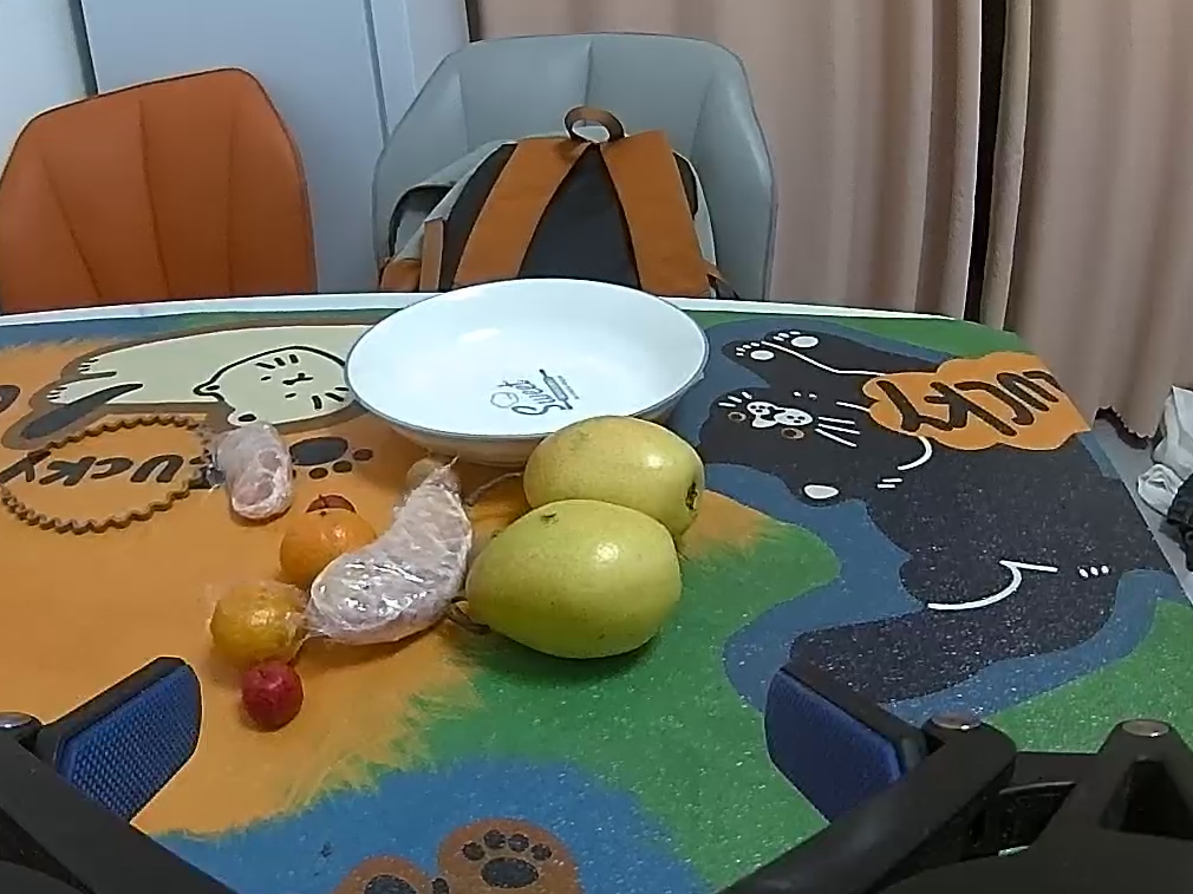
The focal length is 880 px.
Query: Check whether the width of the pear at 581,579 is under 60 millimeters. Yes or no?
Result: No
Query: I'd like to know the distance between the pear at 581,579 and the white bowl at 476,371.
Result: 260 millimeters
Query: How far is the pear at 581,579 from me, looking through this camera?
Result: 325 millimeters
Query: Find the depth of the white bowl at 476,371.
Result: 562 millimeters
